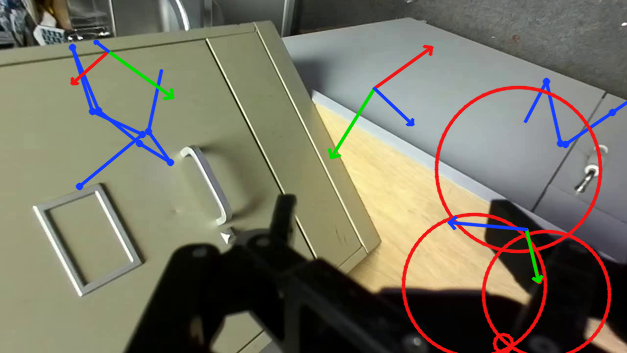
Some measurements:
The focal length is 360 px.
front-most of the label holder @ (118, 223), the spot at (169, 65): the label holder @ (118, 223)
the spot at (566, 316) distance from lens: 77 mm
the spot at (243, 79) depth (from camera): 489 mm
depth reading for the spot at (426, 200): 492 mm
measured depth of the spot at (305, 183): 512 mm
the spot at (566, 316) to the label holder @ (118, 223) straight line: 374 mm
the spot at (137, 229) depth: 366 mm
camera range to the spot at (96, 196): 352 mm
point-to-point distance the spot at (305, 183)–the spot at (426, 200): 170 mm
